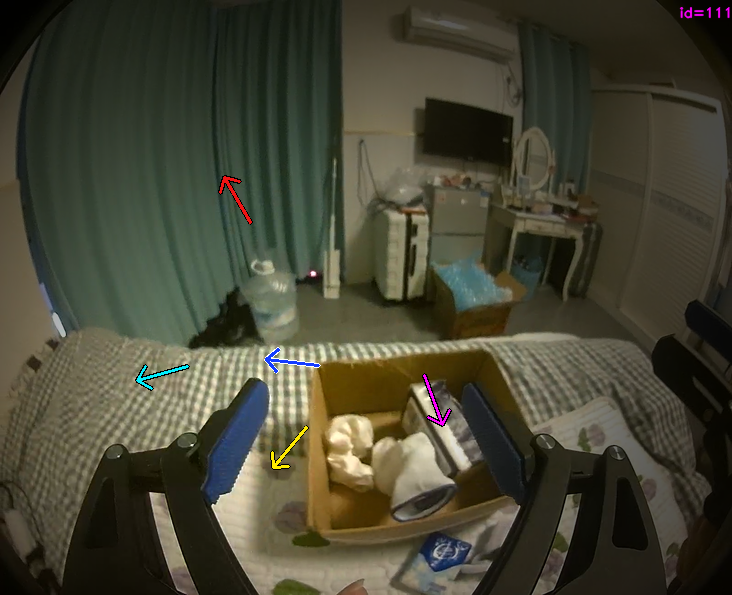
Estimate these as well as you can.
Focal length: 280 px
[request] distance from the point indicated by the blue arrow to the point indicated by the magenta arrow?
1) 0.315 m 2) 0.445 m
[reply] 1
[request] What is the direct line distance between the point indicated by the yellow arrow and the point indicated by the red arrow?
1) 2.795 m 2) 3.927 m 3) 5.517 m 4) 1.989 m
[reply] 4
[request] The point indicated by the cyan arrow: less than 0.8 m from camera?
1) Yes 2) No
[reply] 1
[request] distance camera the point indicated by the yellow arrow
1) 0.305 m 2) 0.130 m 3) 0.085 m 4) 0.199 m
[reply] 1
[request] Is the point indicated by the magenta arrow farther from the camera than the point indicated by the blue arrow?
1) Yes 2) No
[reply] 2
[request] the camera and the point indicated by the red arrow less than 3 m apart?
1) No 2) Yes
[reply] 2
